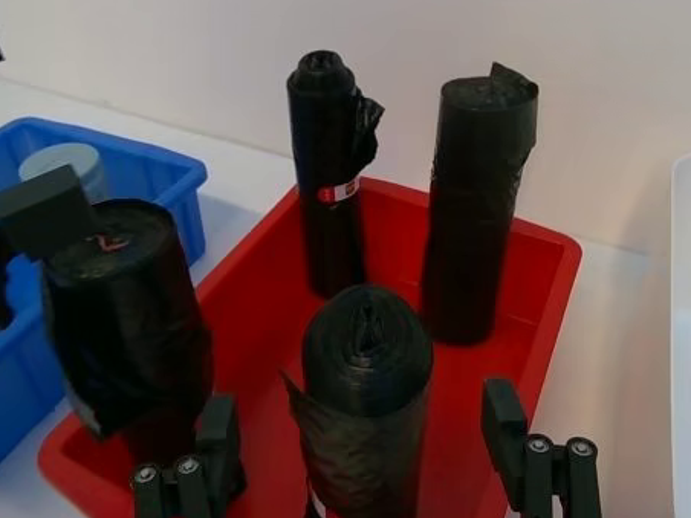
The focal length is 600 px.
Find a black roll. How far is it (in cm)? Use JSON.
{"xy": [486, 124], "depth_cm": 27.8}
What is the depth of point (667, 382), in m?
0.22
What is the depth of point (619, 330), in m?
0.38
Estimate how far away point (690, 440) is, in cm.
31.8
